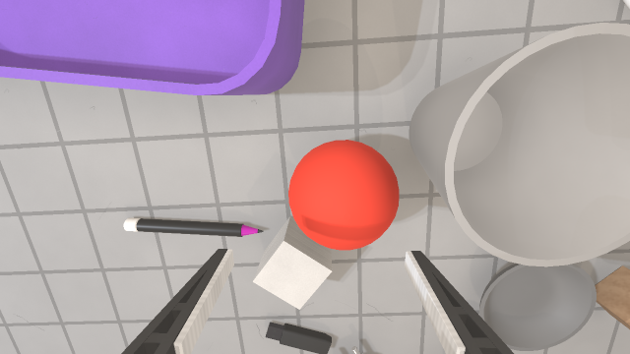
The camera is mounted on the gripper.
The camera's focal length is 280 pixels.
The distance of the pen at <189, 227> from the cup at <536, 147> is about 0.217 metres.
The distance from the camera to the spot at <408, 74> is 0.170 metres.
Taking depth into account, the ball at <344, 195> and the spot at <408, 74> are 0.092 metres apart.
The offset in depth of the USB stick at <299, 337> relative to the spot at <580, 96> is 0.097 metres.
